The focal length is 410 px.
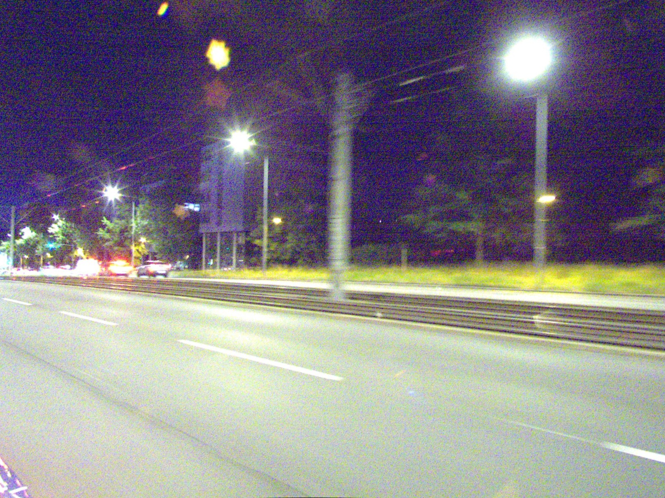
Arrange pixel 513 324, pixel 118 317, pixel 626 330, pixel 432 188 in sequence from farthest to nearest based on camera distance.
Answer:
1. pixel 432 188
2. pixel 118 317
3. pixel 513 324
4. pixel 626 330

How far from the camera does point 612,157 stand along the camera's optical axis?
65.4 metres

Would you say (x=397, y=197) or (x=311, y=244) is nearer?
(x=311, y=244)

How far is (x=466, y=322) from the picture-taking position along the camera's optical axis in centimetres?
966

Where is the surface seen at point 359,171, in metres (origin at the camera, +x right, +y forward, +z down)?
(4.87, 76.58, -13.83)

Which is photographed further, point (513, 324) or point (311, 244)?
point (311, 244)

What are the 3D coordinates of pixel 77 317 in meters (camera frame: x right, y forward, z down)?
(-6.09, 9.63, 1.60)

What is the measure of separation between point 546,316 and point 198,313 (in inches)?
336

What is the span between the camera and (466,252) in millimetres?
45767

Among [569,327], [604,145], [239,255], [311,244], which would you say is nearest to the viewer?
[569,327]

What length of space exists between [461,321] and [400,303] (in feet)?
11.2

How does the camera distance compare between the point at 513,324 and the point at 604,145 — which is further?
the point at 604,145

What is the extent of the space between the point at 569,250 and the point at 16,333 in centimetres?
4719

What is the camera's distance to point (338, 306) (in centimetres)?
1204

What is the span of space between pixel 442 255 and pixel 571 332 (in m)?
38.9

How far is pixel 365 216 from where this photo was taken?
255 feet

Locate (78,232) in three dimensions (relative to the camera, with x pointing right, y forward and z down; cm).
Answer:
(-4432, 7044, -286)

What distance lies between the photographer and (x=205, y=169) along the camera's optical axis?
68.3m

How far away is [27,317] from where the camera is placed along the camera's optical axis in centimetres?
976

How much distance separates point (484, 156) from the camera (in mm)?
29680

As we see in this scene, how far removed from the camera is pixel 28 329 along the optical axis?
8231 millimetres

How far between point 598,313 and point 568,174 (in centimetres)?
6931

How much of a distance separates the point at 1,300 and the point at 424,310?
14.2 m
